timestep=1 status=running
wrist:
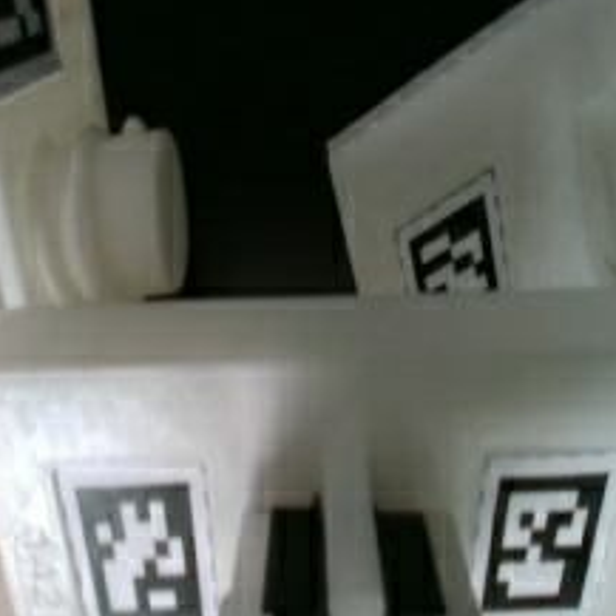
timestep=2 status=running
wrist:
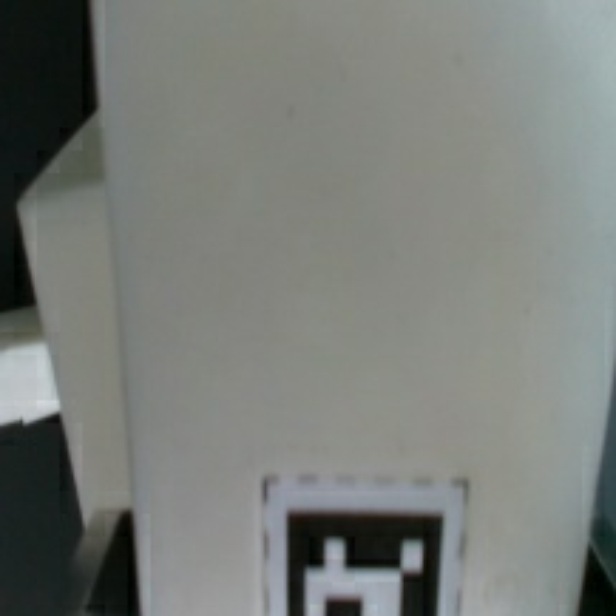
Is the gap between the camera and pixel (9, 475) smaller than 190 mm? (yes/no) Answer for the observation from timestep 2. no
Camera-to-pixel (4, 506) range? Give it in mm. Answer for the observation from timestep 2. approx. 253 mm
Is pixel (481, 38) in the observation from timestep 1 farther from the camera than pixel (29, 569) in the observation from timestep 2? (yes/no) no
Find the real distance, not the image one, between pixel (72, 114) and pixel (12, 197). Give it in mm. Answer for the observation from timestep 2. approx. 38 mm
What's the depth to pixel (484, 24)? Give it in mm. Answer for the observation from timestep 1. approx. 114 mm
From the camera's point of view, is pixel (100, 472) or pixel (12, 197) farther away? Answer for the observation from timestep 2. pixel (12, 197)
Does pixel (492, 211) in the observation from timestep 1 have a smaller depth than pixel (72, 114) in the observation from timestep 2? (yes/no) yes
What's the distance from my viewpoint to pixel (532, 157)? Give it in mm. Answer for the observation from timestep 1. approx. 111 mm
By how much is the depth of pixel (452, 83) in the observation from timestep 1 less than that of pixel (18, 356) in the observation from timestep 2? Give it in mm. 96 mm
